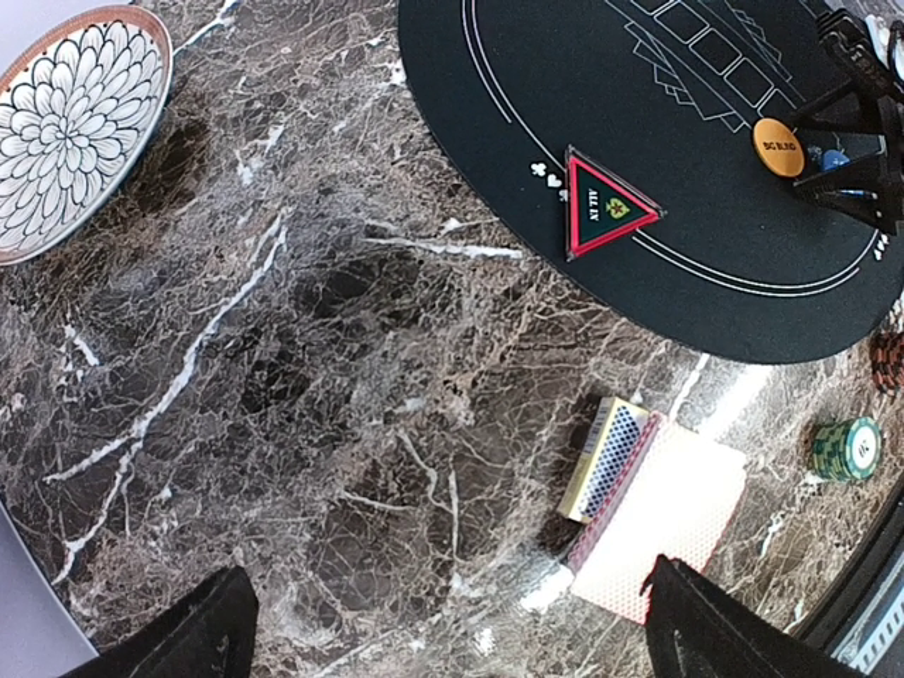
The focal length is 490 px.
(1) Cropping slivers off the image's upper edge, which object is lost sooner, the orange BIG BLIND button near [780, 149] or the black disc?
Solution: the orange BIG BLIND button
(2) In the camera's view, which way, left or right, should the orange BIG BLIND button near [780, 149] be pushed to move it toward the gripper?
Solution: left
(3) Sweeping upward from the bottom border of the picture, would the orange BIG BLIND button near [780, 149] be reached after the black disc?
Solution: yes
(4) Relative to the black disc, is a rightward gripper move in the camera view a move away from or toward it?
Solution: toward
